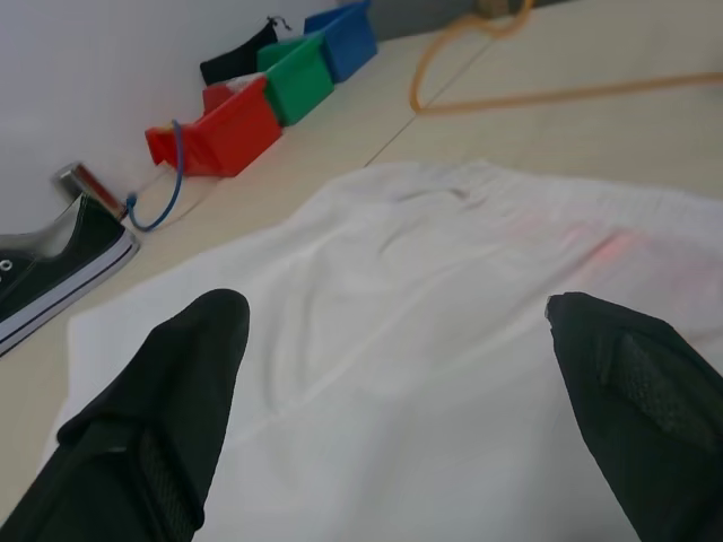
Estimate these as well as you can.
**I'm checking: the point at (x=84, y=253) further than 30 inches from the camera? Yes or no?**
no

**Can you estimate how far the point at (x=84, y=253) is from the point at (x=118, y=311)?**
4.6 inches

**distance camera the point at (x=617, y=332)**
2.9 inches

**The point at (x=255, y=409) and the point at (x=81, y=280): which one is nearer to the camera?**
the point at (x=255, y=409)

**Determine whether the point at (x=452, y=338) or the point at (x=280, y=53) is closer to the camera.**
the point at (x=452, y=338)

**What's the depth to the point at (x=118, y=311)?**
15.1 inches

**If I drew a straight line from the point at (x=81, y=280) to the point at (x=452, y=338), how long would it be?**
15.7 inches

